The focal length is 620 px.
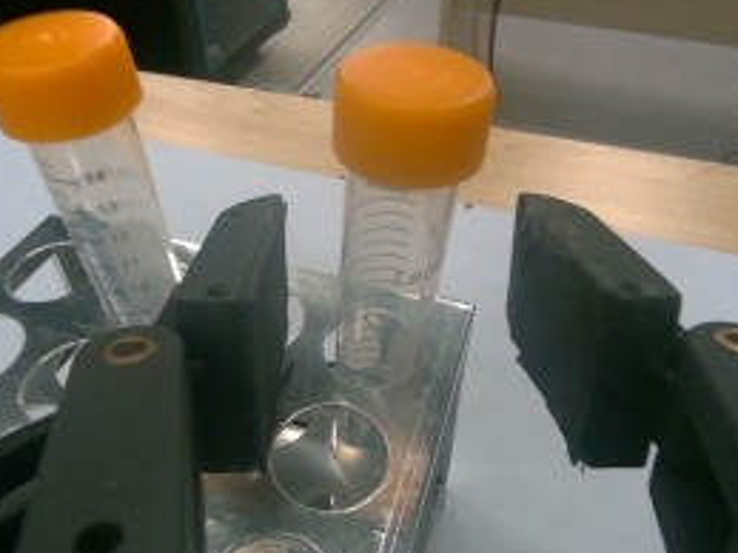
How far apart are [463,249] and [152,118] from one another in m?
0.217

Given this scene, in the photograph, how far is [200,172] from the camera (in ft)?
0.932

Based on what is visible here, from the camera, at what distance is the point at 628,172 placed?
31.9 cm

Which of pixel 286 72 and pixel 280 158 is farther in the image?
pixel 286 72

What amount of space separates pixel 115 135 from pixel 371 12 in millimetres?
2390

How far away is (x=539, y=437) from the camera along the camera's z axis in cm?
18.9

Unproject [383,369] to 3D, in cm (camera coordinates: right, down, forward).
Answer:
(0.2, 1.6, 10.8)

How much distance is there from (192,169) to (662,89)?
6.061ft

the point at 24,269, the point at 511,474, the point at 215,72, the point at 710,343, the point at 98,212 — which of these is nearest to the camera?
the point at 710,343

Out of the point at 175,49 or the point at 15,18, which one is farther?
the point at 175,49

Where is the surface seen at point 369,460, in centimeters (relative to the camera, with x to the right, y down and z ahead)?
(0.0, 2.9, 10.1)

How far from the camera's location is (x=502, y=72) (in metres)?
1.875

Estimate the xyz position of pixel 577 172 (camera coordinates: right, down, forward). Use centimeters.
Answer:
(10.7, -5.4, 31.8)

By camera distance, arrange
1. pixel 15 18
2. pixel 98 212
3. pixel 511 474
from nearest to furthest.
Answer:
pixel 98 212 → pixel 511 474 → pixel 15 18

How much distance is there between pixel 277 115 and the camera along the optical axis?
0.362 meters

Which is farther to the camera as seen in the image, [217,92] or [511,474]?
[217,92]

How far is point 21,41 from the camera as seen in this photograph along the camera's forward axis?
84 millimetres

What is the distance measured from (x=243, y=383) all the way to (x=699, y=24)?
1391 mm

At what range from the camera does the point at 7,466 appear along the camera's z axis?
0.068 metres

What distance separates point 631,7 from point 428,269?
1.350 m

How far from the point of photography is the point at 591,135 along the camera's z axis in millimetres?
1607

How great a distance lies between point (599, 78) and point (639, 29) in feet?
2.059

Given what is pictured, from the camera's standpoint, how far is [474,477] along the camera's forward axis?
18.0 cm
